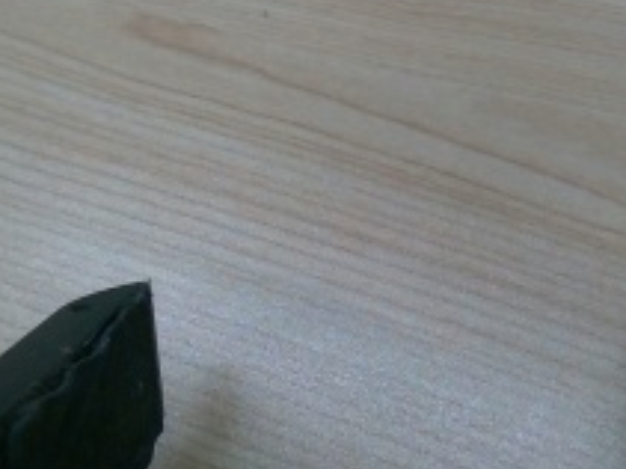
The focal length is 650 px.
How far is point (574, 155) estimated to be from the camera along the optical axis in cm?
11.9

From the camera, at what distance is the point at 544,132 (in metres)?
0.12

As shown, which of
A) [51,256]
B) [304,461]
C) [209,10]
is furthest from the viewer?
[209,10]

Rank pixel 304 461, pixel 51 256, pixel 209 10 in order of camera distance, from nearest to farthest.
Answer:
pixel 304 461, pixel 51 256, pixel 209 10

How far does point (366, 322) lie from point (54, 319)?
5.1 cm

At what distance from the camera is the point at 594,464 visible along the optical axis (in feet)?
0.31

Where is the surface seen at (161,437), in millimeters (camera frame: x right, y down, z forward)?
(-25, 34, 108)

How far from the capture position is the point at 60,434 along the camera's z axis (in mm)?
67

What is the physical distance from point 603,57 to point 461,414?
3.08 inches

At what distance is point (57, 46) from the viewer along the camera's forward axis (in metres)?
0.15

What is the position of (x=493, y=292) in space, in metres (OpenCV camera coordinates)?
(0.032, 0.010, 0.110)

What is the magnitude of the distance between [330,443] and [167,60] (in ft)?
0.29

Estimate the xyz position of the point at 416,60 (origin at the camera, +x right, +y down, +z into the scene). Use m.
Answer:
(0.022, -0.036, 0.133)

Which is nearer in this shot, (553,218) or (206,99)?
(553,218)

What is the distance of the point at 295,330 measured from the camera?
0.368 feet

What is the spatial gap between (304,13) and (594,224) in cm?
7.6

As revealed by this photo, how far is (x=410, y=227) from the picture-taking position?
4.62 inches

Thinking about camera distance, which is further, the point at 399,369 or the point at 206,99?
the point at 206,99

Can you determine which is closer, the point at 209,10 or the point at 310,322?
the point at 310,322

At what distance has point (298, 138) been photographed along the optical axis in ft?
0.42

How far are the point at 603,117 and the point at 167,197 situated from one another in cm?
8.6

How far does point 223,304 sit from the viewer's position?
11.6 centimetres

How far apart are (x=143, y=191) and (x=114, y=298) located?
0.05m
